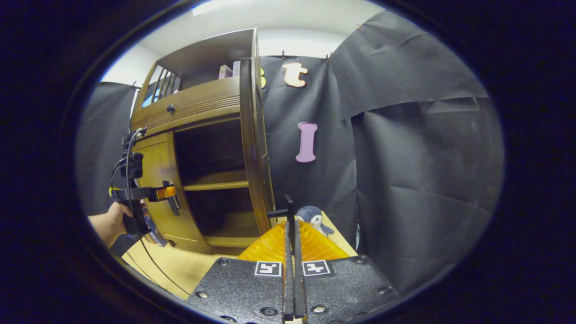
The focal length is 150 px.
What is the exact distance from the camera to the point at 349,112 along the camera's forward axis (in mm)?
804

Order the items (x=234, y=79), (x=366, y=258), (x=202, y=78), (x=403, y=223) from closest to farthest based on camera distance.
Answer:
(x=366, y=258), (x=234, y=79), (x=403, y=223), (x=202, y=78)

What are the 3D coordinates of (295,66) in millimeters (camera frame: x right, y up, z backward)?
(50, 888, -895)

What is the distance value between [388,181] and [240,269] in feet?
2.260

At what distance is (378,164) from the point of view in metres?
0.623

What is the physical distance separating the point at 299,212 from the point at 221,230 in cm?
37.1

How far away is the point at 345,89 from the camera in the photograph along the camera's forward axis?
0.806 meters

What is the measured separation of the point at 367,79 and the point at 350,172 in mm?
728

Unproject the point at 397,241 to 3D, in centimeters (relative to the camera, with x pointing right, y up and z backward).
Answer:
(50.9, -40.7, -44.4)

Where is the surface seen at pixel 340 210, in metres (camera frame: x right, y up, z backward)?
(0.410, -0.408, -1.042)

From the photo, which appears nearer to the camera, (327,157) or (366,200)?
(366,200)

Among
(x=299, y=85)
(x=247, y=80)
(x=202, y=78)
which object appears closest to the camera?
(x=247, y=80)

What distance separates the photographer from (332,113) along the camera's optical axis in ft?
3.167

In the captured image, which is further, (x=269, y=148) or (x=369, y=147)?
(x=269, y=148)

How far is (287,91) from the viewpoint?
2.932ft

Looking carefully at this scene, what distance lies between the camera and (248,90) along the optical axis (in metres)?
0.108

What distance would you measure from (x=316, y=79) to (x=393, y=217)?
1.143 meters

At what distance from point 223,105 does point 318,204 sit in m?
0.997

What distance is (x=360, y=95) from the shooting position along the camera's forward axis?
64.5 cm

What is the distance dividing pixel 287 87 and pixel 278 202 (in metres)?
0.947

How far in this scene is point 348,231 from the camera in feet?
3.365

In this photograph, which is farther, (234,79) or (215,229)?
(215,229)

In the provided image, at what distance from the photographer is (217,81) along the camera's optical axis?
1.073ft
